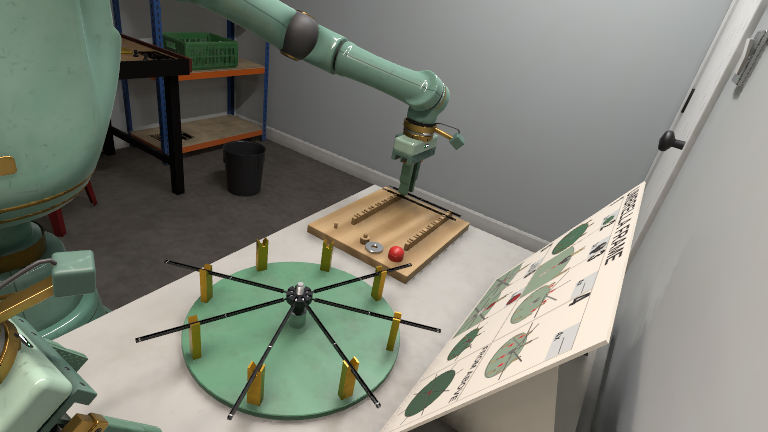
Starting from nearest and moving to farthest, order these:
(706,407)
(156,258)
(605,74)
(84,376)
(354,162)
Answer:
(706,407) → (84,376) → (156,258) → (605,74) → (354,162)

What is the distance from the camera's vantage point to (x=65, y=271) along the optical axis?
0.938 feet

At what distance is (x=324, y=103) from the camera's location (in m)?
3.068

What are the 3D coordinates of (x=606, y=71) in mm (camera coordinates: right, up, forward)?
(1069, 694, 2093)

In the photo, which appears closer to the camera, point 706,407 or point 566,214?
point 706,407

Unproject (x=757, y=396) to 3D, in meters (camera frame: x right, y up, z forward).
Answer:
(0.216, -0.104, 0.251)

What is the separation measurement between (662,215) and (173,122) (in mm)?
2210

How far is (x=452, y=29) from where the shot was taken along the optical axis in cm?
242.1

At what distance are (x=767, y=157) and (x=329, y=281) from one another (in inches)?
22.54

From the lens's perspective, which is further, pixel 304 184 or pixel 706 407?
pixel 304 184

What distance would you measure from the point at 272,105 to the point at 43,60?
113.94 inches

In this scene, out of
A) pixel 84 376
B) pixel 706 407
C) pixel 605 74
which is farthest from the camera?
pixel 605 74

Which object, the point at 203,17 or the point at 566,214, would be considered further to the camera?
the point at 203,17

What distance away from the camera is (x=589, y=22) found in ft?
6.776

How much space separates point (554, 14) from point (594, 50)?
264 millimetres

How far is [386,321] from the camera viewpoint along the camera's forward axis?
2.149 ft

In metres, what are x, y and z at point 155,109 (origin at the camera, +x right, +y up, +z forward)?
(-1.570, 0.732, 2.992)

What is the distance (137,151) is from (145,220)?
917 mm

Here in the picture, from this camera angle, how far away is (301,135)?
3.283 metres

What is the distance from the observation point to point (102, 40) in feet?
2.011

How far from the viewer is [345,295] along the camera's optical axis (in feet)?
2.270

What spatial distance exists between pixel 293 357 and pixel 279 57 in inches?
117.25

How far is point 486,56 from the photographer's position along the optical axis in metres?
2.370
